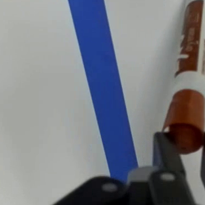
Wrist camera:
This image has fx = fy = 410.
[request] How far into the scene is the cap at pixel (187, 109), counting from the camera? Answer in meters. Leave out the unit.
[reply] 0.170
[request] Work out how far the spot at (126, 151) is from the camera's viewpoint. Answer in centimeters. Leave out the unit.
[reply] 31.5
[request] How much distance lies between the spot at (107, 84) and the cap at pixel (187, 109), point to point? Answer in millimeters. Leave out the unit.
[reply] 129
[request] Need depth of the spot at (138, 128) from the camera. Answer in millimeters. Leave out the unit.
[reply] 305
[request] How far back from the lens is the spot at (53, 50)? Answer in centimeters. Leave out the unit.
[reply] 29.1
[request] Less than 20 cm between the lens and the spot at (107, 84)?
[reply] No
